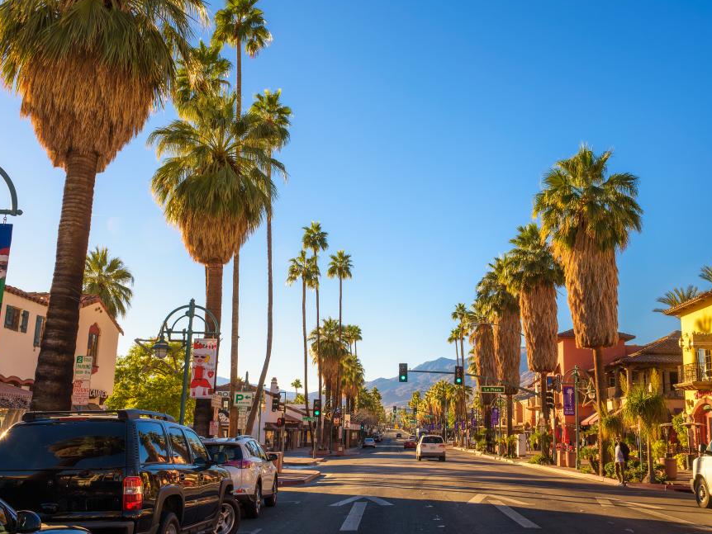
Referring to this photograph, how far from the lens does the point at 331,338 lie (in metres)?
78.5

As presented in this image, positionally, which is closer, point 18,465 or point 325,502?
point 18,465

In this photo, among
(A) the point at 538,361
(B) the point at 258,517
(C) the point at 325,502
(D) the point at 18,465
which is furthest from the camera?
(A) the point at 538,361

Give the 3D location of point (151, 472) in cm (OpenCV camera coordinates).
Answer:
(-246, 248, 809)

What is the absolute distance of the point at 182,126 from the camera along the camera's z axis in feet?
84.6

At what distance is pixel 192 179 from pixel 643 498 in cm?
1876

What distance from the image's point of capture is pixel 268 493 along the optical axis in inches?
639

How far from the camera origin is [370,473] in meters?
32.0

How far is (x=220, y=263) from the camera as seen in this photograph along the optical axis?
24.7 metres

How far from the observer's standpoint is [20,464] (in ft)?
25.6

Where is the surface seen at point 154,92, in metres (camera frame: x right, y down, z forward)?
(-4.98, -4.34, 16.87)

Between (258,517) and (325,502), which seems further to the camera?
(325,502)

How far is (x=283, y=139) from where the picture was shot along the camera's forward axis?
107 ft

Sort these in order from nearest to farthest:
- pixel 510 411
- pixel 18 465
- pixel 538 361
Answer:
1. pixel 18 465
2. pixel 538 361
3. pixel 510 411

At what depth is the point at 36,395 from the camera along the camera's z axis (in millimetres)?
13980

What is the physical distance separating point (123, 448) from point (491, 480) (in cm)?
2108

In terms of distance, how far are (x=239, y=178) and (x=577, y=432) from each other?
23.8 metres

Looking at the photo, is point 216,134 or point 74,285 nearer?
point 74,285

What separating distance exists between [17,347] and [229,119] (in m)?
11.8

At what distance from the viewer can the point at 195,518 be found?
31.1ft

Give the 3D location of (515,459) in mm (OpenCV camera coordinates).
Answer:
(11705, 14089, 48300)

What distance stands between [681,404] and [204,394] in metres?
38.7

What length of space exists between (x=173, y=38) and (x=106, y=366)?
20.2 meters
